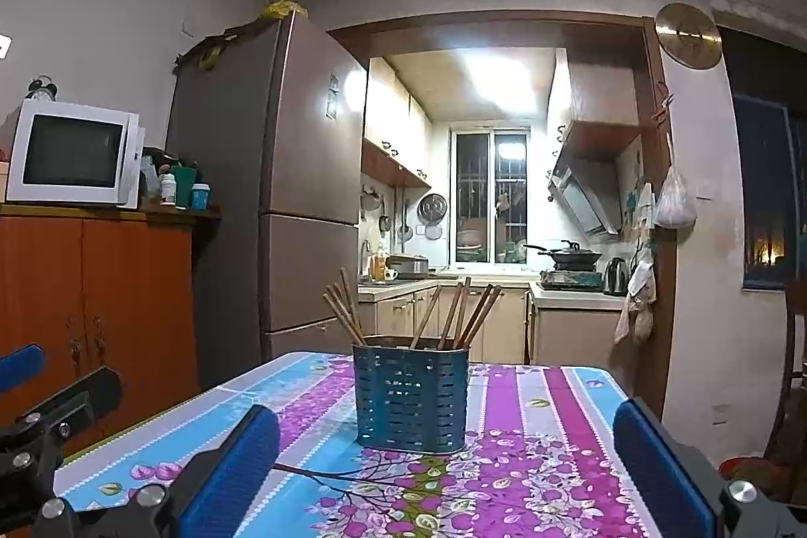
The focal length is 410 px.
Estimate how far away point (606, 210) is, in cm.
236.8
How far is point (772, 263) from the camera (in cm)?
146.9
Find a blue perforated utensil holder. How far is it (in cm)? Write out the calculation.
Pixel: (410, 393)
Edge pixels: (355, 392), (466, 397)
Size in the image = √((466 - 355)² + (397 - 392)²) = 111 px
Actual size ≈ 14.2 cm
Depth = focal length · actual size / size in the image = 410 · 14.2 / 111 = 52.5 cm
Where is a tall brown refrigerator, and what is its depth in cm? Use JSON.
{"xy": [270, 127], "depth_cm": 106.7}
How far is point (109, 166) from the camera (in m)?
0.698
